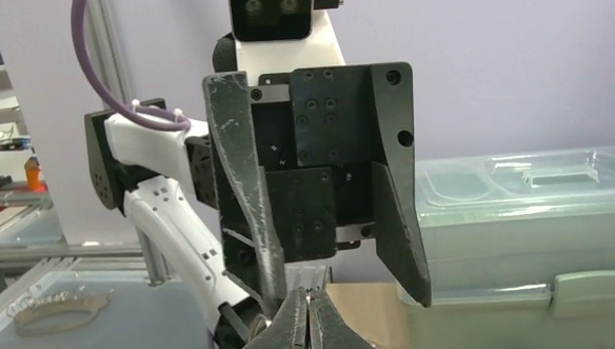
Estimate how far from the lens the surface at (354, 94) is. approximately 24 centimetres
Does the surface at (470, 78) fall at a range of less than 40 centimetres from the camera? no
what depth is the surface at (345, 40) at approximately 66 centimetres
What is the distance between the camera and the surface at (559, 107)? approximately 65 centimetres
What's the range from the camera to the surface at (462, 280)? approximately 52 centimetres
